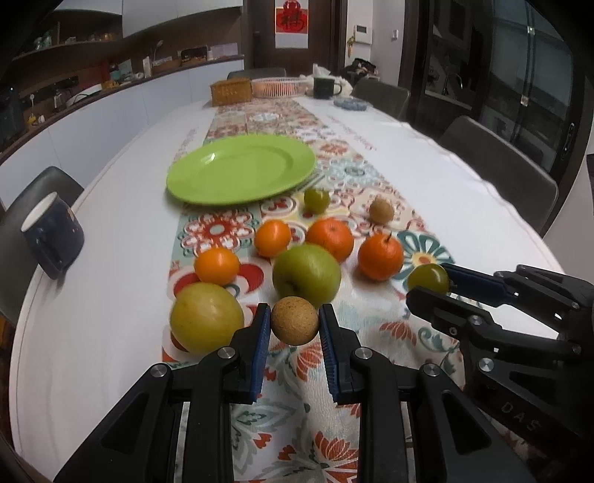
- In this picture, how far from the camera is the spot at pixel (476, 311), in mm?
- The spot at pixel (476, 311) sits about 83 millimetres away.
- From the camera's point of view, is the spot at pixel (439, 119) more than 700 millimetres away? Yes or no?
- Yes
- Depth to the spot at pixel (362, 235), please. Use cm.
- 23.1 centimetres or so.
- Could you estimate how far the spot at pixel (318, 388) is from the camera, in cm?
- Looks like 13.3 centimetres.
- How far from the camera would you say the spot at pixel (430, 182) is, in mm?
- It's about 324 millimetres away.
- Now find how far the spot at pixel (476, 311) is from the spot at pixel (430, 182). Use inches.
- That's roughly 12.4 inches.
